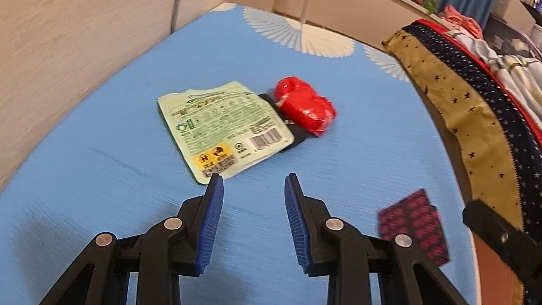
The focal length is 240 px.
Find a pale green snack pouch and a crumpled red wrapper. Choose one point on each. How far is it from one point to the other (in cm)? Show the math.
Pale green snack pouch: at (221, 128), depth ≈ 21.9 cm
Crumpled red wrapper: at (306, 105), depth ≈ 24.5 cm
Difference in the image plane ≈ 8.8 cm
Depth difference = 24.5 − 21.9 = 2.6 cm
Total distance = √(difference in the image plane² + depth difference²) = √(8.8² + 2.6²) = 9.2 cm
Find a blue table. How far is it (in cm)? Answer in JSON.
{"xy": [102, 170], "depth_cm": 16.2}
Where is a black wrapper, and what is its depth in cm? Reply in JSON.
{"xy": [298, 134], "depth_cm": 22.8}
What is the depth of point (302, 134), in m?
0.230
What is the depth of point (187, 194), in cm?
17.0
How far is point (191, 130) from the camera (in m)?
0.214
